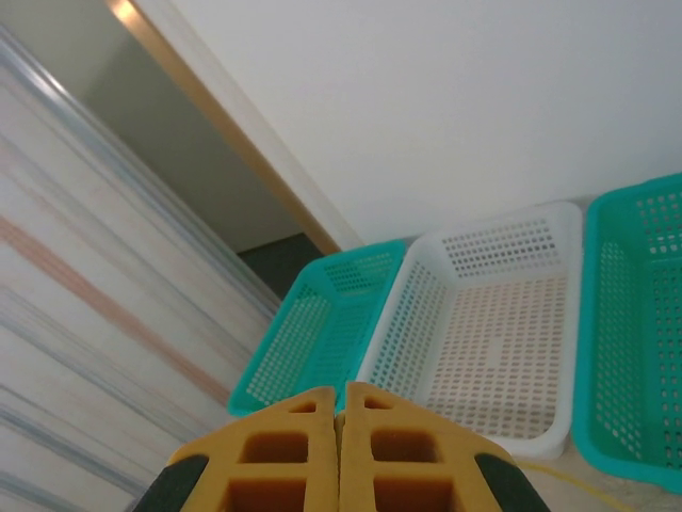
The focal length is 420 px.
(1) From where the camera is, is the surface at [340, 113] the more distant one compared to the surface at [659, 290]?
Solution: Yes.
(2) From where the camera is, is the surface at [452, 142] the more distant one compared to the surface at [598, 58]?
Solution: Yes.
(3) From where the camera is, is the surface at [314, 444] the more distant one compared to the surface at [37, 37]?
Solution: No.
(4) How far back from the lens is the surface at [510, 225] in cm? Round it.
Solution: Around 62 cm.
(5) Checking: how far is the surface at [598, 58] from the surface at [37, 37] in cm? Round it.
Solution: Around 355 cm.
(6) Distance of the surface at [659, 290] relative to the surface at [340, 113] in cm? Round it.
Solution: Around 51 cm.
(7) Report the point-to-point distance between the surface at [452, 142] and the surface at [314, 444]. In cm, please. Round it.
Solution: Around 63 cm.
